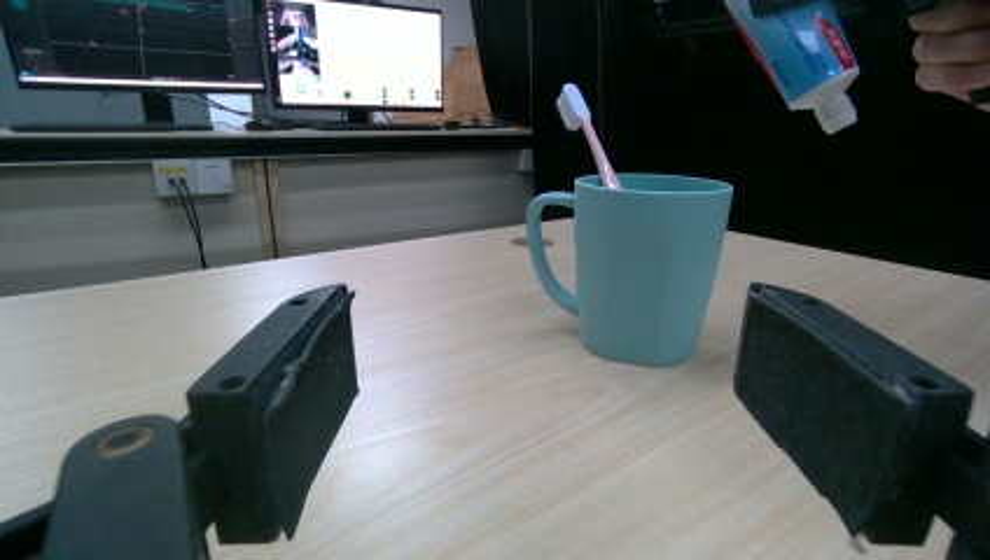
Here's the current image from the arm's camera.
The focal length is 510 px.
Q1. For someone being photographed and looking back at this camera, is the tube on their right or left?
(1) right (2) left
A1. 2

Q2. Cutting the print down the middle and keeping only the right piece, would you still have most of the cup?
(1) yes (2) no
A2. 1

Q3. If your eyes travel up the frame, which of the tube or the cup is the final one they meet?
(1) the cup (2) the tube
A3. 2

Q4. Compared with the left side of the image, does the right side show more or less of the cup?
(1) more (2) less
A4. 1

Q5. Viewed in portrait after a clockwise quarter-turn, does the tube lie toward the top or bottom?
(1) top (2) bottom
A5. 2

